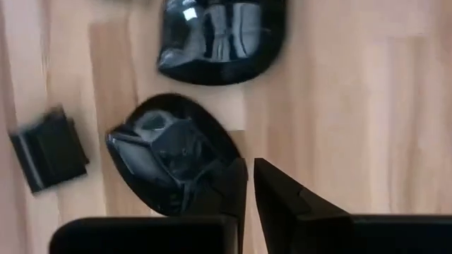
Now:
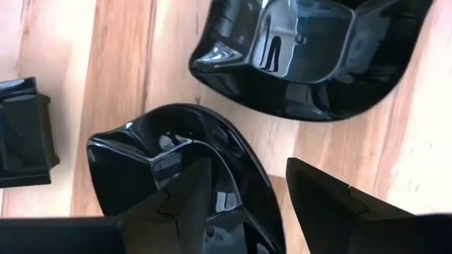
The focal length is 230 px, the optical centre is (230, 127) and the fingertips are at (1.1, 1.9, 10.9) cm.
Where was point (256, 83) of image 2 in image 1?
[204, 69]
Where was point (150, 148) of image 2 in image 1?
[147, 130]
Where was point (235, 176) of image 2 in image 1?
[210, 140]
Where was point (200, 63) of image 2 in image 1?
[164, 64]
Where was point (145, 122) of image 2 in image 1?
[139, 112]
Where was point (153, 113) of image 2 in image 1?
[143, 106]
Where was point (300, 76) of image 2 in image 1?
[230, 55]
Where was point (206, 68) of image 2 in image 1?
[169, 66]
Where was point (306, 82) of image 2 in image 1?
[235, 60]
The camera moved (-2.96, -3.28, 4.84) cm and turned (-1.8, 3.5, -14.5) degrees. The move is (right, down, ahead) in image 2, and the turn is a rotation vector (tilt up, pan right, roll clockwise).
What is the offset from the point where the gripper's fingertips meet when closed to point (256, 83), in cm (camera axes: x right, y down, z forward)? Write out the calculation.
Match in image 1: (204, 69)
Lens distortion: small
With the camera's turn undone = (204, 69) rotated by (1.8, -3.5, 14.5) degrees = (206, 54)
Shift in x = 206 - 256 = -50 px
Pixels from centre = 206 - 230 = -24 px
Depth = (focal length · move right - pixels from centre · move ahead) / shift = (230 · (-2.96) - (-24) · 4.84) / (-50) = (-680.8 - (-116.16)) / (-50) = -564.64 / (-50) = 11.3 cm
Right of the camera = (x - centre x) · depth / focal length = (256 - 230) · 11.3 / 230 = 1.3 cm
Down from the camera = (y - centre y) · depth / focal length = (83 - 127) · 11.3 / 230 = -2.2 cm
Offset = (right, down, depth) - fingertips = (1.3, -2.2, 11.3) - (1.1, 1.9, 10.9) = (0.2, -4.1, 0.4) cm
Is that point where the fingertips would close? no
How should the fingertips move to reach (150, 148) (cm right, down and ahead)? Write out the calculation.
Match in image 1: (147, 130)
Lens distortion: small
With the camera's turn undone = (147, 130) rotated by (1.8, -3.5, 14.5) degrees = (134, 100)
Shift in y = 100 - 148 = -48 px
Pixels from centre = 100 - 127 = -27 px
Depth = (focal length · move down - pixels from centre · move ahead) / shift = (230 · (-3.28) - (-27) · 4.84) / (-48) = (-754.4 - (-130.68)) / (-48) = -623.72 / (-48) = 13.0 cm
Right of the camera = (x - centre x) · depth / focal length = (150 - 230) · 13.0 / 230 = -4.5 cm
Down from the camera = (y - centre y) · depth / focal length = (148 - 127) · 13.0 / 230 = 1.2 cm
Offset = (right, down, depth) - fingertips = (-4.5, 1.2, 13.0) - (1.1, 1.9, 10.9) = (-5.6, -0.7, 2.1) cm
Is that point where the fingertips would close? no
